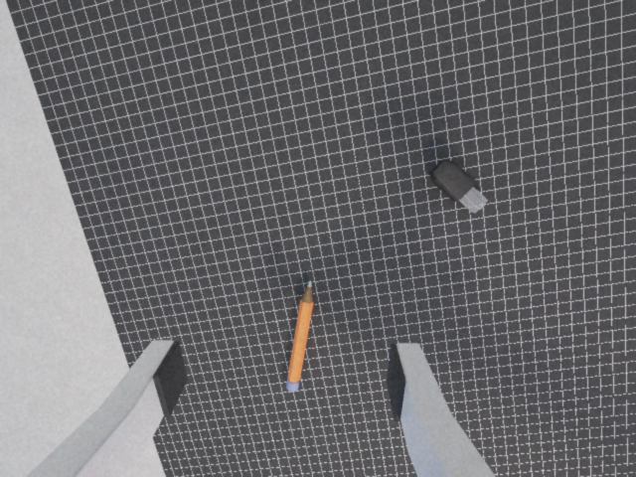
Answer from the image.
Query: So how far away from us is the pencil at column 300, row 340 in this picture? Answer in cm.
Result: 24.8cm
Query: Distance, the pencil at column 300, row 340 to the spot at column 61, row 8? Answer in cm.
Result: 28.7cm
Query: How far is the plug at column 457, row 185 from where the picture was taken? Answer in cm.
Result: 21.2cm
Query: The spot at column 29, row 242 or the spot at column 318, row 67, which one's closer?
Result: The spot at column 318, row 67
